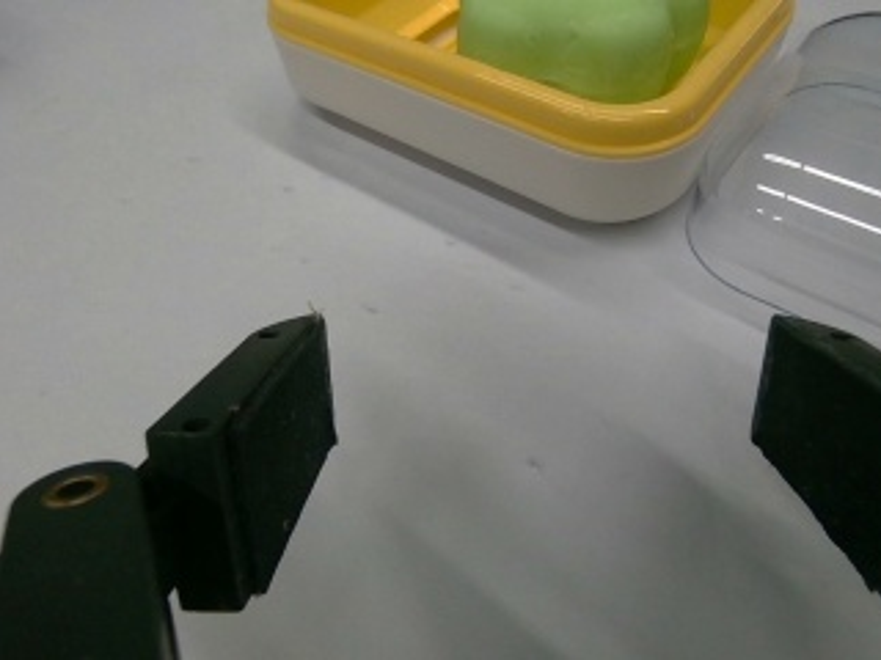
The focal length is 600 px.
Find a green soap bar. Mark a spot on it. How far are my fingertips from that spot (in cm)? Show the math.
Where the fingertips would meet: at (539, 364), depth ≈ 11.2 cm
Green soap bar: at (607, 48), depth ≈ 13.2 cm
Ahead = object depth - fingertip depth = 13.2 - 11.2 = 2.0 cm
Right of the fingertips ≈ 1.7 cm
Down from the fingertips ≈ -6.9 cm
Straight-line distance = √(ahead² + right² + down²) = √(2.0² + 1.7² + (-6.9)²) = 7.4 cm
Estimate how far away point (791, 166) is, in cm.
16.1
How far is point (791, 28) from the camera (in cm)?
20.4
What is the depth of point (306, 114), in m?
0.192
